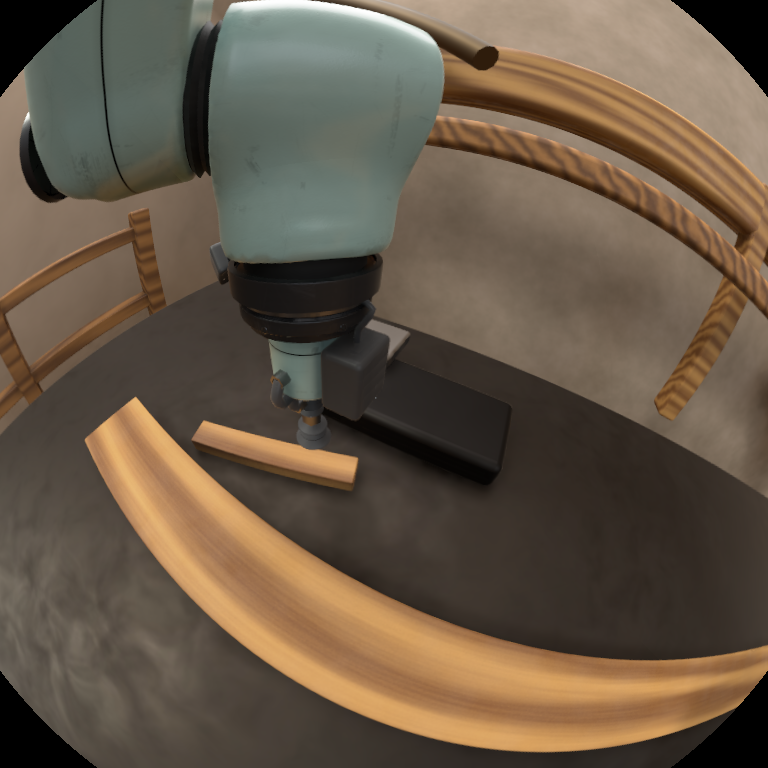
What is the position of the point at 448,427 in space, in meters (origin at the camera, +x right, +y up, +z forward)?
(0.066, -0.044, 0.287)

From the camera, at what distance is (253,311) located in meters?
0.107

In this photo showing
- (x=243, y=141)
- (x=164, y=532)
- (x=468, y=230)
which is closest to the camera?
(x=243, y=141)

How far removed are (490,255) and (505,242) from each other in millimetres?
83

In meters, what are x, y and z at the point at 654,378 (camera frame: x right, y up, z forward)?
(1.214, 0.025, 0.894)

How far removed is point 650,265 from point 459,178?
0.811m

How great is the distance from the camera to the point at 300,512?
239mm

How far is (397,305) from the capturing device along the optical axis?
51.93 inches

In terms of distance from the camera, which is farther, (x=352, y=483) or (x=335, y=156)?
(x=352, y=483)

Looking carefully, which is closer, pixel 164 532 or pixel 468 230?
pixel 164 532

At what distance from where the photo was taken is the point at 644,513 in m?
0.250

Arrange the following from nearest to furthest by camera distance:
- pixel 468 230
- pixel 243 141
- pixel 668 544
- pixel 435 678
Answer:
pixel 243 141 < pixel 435 678 < pixel 668 544 < pixel 468 230

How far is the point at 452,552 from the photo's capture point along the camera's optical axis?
8.84 inches

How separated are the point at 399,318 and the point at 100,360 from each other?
1.202 metres

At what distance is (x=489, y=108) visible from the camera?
1.526ft

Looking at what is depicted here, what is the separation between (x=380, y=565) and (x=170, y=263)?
180.2 cm

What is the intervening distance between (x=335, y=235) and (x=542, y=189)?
1099 mm

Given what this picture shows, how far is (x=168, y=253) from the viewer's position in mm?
1193

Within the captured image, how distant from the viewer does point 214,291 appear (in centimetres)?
55.8

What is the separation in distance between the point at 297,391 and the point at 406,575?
18.1 cm

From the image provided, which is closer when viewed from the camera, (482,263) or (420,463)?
(420,463)

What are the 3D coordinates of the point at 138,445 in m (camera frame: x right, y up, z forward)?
(-0.251, -0.063, 0.216)

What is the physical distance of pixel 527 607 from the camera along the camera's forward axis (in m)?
0.181
